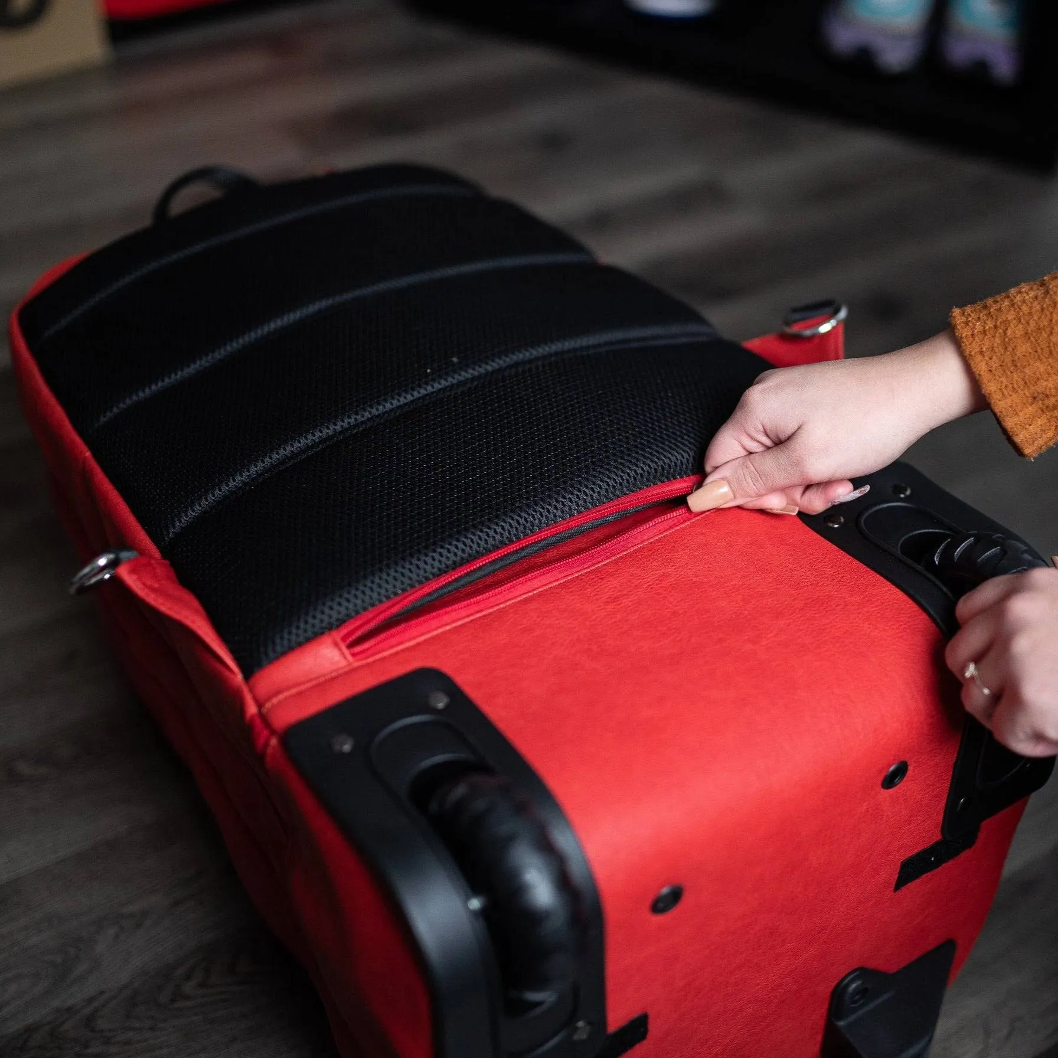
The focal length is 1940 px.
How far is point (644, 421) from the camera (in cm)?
84.8
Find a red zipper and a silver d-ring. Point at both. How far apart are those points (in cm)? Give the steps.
Red zipper: pixel (541, 577), depth ≈ 78.2 cm
Silver d-ring: pixel (100, 569), depth ≈ 79.1 cm
Gap across the image ≈ 18.0 cm
Depth gap = 79.1 − 78.2 = 0.9 cm
Total distance = √(gap across the image² + depth gap²) = √(18.0² + 0.9²) = 18.0 cm
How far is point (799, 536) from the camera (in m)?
0.81
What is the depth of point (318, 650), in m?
0.76
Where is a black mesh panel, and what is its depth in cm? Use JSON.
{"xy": [365, 388], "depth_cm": 86.5}
